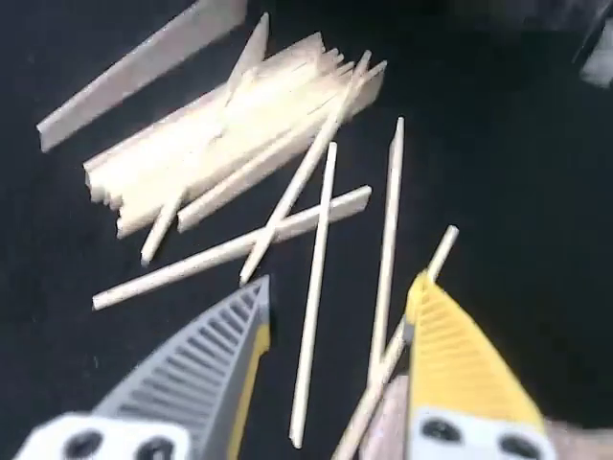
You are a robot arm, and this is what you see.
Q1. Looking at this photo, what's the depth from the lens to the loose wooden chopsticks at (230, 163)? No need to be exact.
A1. 34 cm

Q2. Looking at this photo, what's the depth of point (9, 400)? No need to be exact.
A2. 27 cm

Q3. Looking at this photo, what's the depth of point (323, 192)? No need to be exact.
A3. 34 cm

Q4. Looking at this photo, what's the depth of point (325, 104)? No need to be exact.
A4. 37 cm

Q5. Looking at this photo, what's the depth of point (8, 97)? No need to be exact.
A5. 34 cm

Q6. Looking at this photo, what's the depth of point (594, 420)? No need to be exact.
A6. 31 cm

